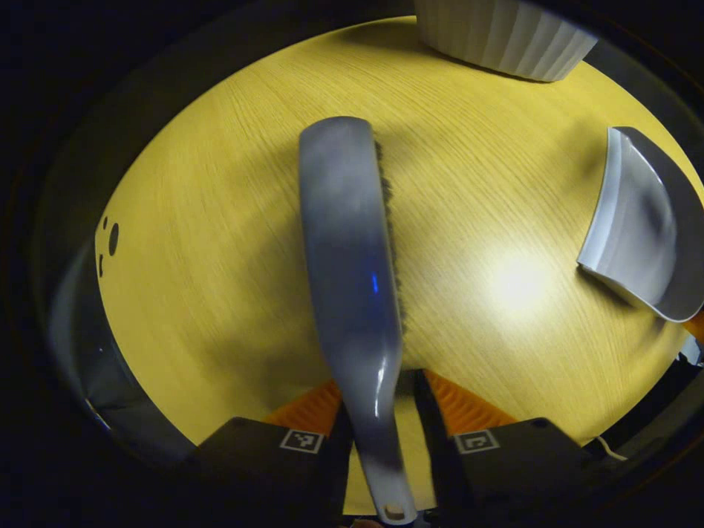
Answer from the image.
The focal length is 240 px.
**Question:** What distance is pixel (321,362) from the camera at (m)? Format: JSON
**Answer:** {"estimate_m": 0.146}

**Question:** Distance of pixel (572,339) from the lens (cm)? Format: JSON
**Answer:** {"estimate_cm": 10.3}

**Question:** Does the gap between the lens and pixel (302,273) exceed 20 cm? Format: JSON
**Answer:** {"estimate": false}

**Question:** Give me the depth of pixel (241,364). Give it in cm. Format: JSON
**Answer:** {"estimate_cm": 16.4}

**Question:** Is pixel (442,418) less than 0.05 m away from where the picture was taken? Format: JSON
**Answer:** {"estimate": false}

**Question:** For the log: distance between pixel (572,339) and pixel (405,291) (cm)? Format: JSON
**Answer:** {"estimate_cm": 12.9}

